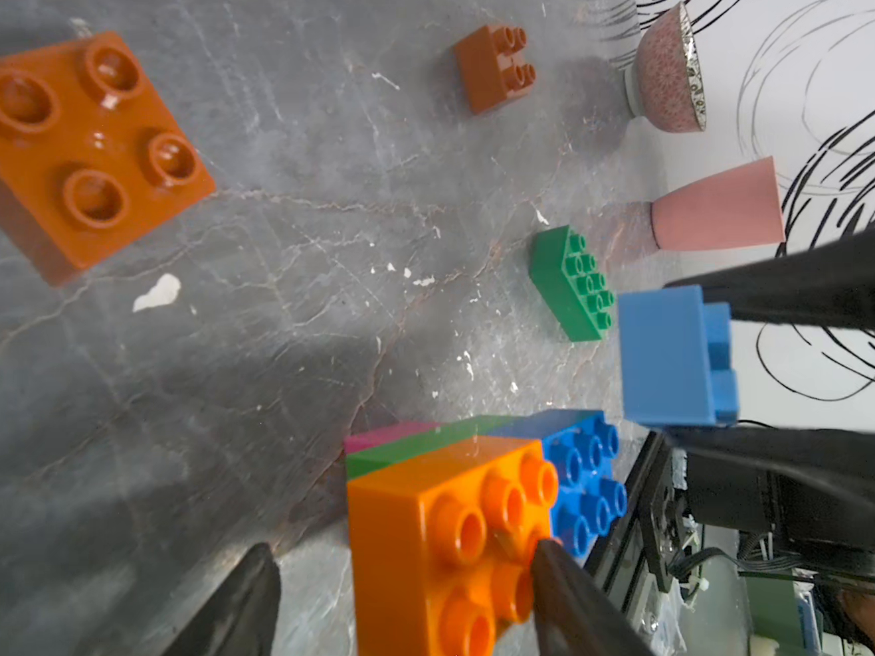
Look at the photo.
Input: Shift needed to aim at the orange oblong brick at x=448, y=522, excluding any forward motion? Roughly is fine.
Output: right: 0.01 meters, up: 0.02 meters
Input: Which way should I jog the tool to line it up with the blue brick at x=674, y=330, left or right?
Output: right
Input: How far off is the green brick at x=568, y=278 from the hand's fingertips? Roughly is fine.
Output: roughly 0.18 meters
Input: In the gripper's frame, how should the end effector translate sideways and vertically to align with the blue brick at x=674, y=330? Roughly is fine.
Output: right: 0.07 meters, up: 0.03 meters
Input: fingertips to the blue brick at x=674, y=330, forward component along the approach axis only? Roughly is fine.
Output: roughly 0.03 meters
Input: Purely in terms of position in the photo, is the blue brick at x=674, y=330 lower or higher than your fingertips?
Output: higher
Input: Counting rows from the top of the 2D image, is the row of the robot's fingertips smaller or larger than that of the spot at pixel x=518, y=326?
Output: larger
